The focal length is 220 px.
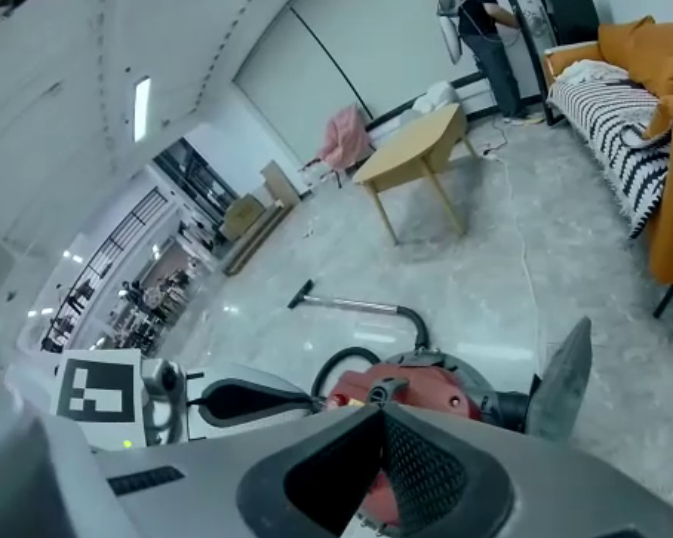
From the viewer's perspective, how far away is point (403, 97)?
2501mm

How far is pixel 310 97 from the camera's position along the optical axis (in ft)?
10.186

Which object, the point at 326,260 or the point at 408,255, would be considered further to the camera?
the point at 326,260

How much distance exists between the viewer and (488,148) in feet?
4.570

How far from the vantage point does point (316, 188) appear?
404.6 cm

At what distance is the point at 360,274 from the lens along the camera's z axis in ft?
4.402

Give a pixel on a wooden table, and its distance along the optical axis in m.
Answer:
[414, 145], 0.946 m

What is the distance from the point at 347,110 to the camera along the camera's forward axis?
2.863 m

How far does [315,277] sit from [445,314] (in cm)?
112.9

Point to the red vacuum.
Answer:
(414, 377)

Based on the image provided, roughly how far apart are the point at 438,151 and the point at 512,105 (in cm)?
143.8

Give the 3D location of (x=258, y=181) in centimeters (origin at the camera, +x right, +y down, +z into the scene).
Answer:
(-177.5, -197.0, 498.4)

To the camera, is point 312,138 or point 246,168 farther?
point 246,168

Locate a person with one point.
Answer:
(483, 6)

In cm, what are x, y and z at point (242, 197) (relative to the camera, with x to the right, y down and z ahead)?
(-217.9, -164.4, 509.5)

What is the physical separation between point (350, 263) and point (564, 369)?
139.2cm

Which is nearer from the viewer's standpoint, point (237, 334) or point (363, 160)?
point (237, 334)

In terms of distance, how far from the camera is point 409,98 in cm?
247.6

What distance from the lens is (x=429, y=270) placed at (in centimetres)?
98.3

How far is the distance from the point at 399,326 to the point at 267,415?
2.602 feet
